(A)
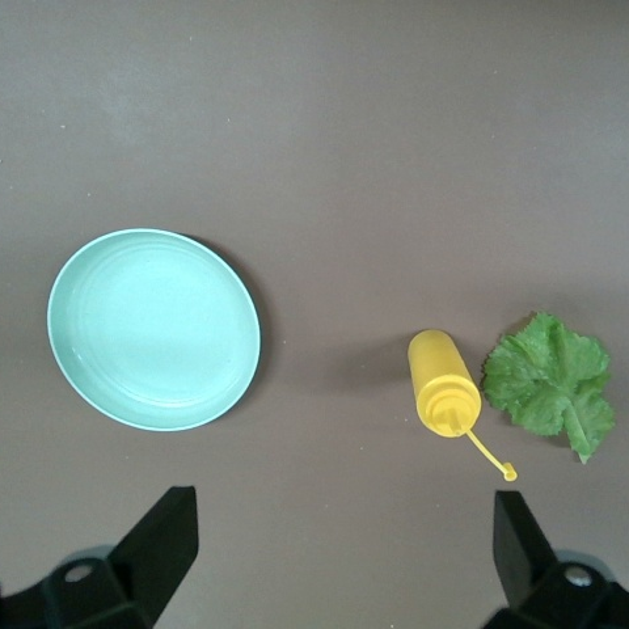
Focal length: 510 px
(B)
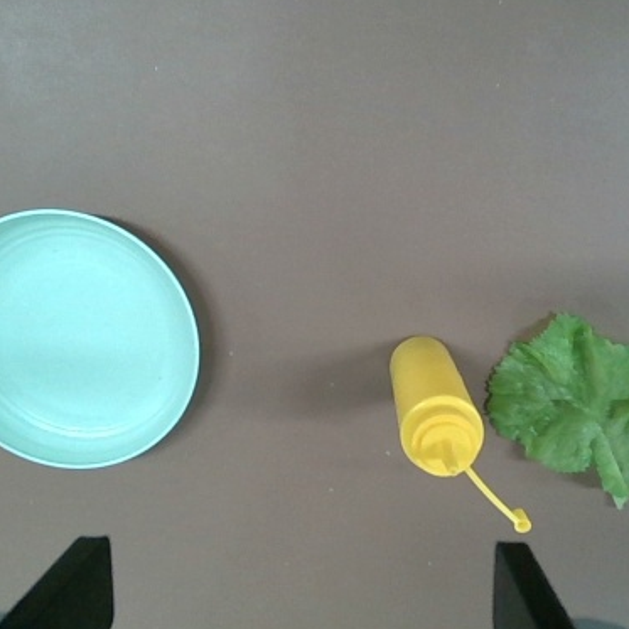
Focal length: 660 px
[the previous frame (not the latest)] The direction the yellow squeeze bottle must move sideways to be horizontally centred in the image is left.
